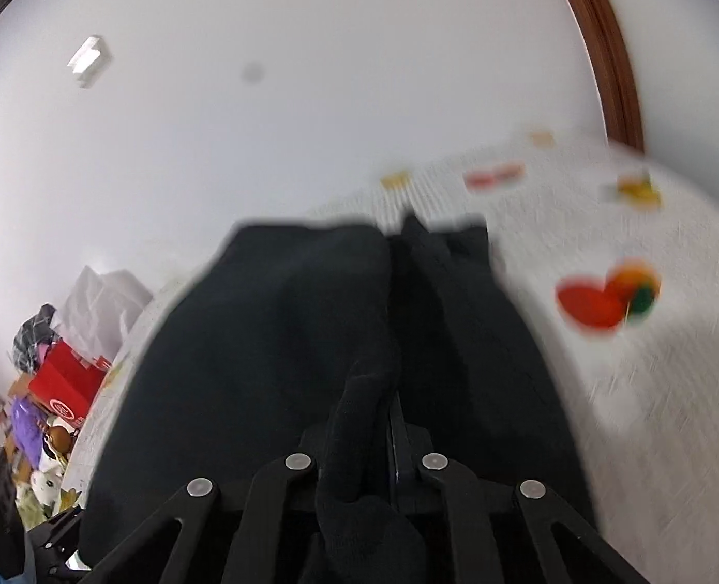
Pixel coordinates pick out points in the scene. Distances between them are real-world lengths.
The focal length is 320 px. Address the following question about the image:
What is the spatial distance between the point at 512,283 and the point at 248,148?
0.45 metres

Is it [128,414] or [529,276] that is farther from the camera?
[529,276]

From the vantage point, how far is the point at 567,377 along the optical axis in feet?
0.48

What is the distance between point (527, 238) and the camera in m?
0.25

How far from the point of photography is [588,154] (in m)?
0.33

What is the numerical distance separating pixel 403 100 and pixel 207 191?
0.37m

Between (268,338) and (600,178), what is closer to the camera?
(268,338)

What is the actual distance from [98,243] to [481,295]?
79.9cm

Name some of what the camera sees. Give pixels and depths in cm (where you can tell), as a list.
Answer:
- red box (65, 386)
- black garment (267, 360): 17.5 cm

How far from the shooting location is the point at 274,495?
2.44 inches

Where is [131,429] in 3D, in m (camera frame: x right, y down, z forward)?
(-0.153, 0.087, 0.158)

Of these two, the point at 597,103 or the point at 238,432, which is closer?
the point at 238,432

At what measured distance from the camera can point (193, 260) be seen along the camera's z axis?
599 millimetres

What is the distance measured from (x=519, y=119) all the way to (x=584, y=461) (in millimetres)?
505

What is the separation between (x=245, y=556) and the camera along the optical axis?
1.66 inches

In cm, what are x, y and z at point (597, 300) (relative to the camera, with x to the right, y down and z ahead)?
(16.1, 0.2, 17.3)

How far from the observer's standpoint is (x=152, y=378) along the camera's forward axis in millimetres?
187

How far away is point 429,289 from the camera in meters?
0.20
